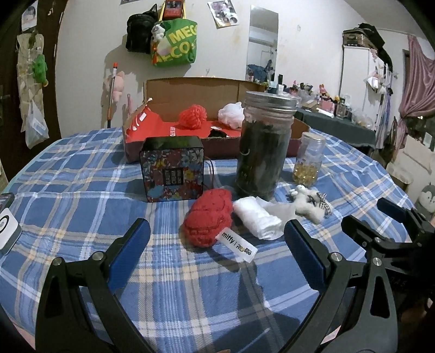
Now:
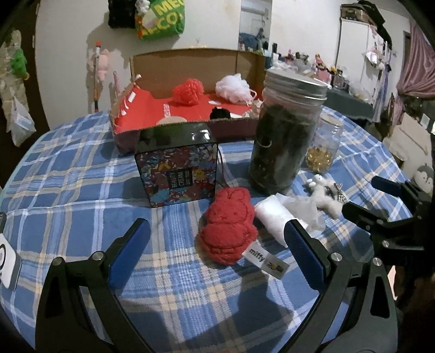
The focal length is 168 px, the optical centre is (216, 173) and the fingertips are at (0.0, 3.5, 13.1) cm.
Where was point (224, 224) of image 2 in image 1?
[203, 210]
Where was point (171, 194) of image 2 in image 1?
[165, 190]
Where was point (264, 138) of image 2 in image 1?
[245, 148]
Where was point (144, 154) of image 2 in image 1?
[146, 152]
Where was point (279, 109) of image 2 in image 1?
[256, 122]
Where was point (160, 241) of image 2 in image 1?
[150, 226]
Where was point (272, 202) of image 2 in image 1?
[249, 200]
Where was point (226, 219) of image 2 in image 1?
[205, 207]
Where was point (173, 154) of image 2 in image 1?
[168, 154]
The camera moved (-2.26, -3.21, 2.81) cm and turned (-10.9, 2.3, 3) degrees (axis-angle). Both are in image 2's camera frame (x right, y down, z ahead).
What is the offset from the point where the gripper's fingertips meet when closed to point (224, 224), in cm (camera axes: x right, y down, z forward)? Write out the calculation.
Same point in image 1: (203, 210)
Lens distortion: small
Corrected for the turn = (203, 210) rotated by (10.9, -2.3, -3) degrees = (198, 178)
Disparity in y = 178 − 224 = -46 px
Pixels from centre = 178 − 173 = 5 px
Depth = (focal length × move down − pixels from centre × move ahead) ÷ disparity = (168 × (-3.21) − 5 × 2.81) ÷ (-46) = (-539.28 − 14.05) ÷ (-46) = -553.33 ÷ (-46) = 12.0 cm
Right of the camera = (x − centre x) × depth ÷ focal length = (224 − 216) × 12.0 ÷ 168 = 0.6 cm
Down from the camera = (y − centre y) × depth ÷ focal length = (224 − 173) × 12.0 ÷ 168 = 3.6 cm
Offset = (right, down, depth) − fingertips = (0.6, 3.6, 12.0) − (0.0, 3.5, 13.1) = (0.6, 0.1, -1.1) cm
Would the fingertips close on that exact spot? yes
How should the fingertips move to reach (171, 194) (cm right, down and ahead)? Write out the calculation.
Same point in image 1: (165, 190)
Lens distortion: small
Corrected for the turn = (165, 190) rotated by (10.9, -2.3, -3) degrees = (158, 161)
Disparity in y = 161 − 194 = -33 px
Pixels from centre = 161 − 173 = -12 px
Depth = (focal length × move down − pixels from centre × move ahead) ÷ disparity = (168 × (-3.21) − (-12) × 2.81) ÷ (-33) = (-539.28 − (-33.72)) ÷ (-33) = -505.56 ÷ (-33) = 15.3 cm
Right of the camera = (x − centre x) × depth ÷ focal length = (171 − 216) × 15.3 ÷ 168 = -4.1 cm
Down from the camera = (y − centre y) × depth ÷ focal length = (194 − 173) × 15.3 ÷ 168 = 1.9 cm
Offset = (right, down, depth) − fingertips = (-4.1, 1.9, 15.3) − (0.0, 3.5, 13.1) = (-4.1, -1.6, 2.2) cm
Would the fingertips close on that exact spot? no
